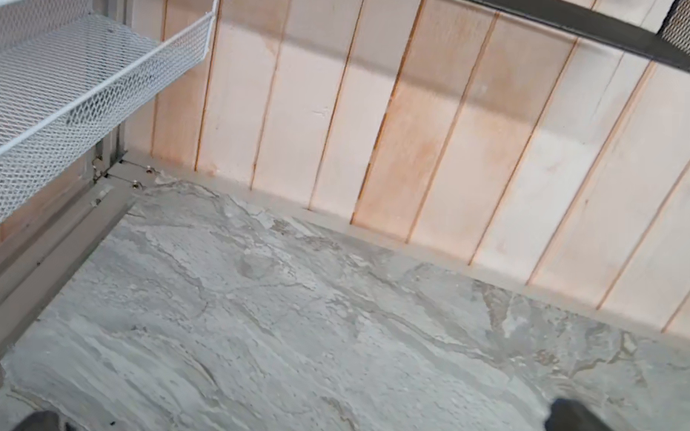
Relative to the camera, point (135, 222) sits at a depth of 0.43 m.
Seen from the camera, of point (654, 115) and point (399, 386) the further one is point (654, 115).
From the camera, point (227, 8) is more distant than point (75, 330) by 0.10 m.
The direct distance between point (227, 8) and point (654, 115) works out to 0.40 m.
